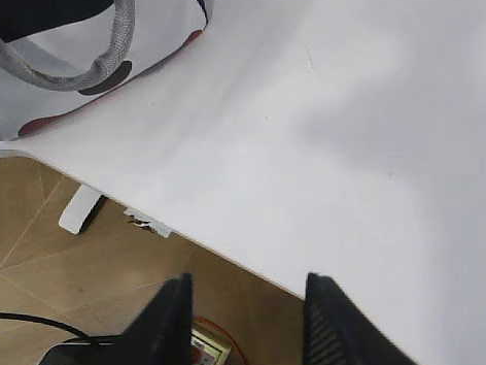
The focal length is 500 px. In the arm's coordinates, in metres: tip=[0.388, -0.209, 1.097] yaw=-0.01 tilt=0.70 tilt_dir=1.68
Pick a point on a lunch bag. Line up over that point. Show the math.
Lunch bag: pixel (73, 48)
Going straight down, the gripper lands at: (282, 339)
Gap right in the image ≈ -0.151 m
Gap up in the image ≈ 0.217 m
Image right, in the arm's axes = (cos(yaw), sin(yaw)) = (cos(-0.01), sin(-0.01)) = (1.000, -0.010)
Image up, in the arm's axes = (-sin(yaw), cos(yaw)) = (0.010, 1.000)
Move = gap right × image right + gap up × image up = -0.151 × (1.000, -0.010) + 0.217 × (0.010, 1.000) = (-0.149, 0.219) m
Goal = tip + move = (0.388, -0.209) + (-0.149, 0.219) = (0.239, 0.010) m
Distance to move = √((-0.149)² + 0.219²) = 0.265 m
Lined up already (within 0.02 m)? 0.265 ≥ 0.02, so no
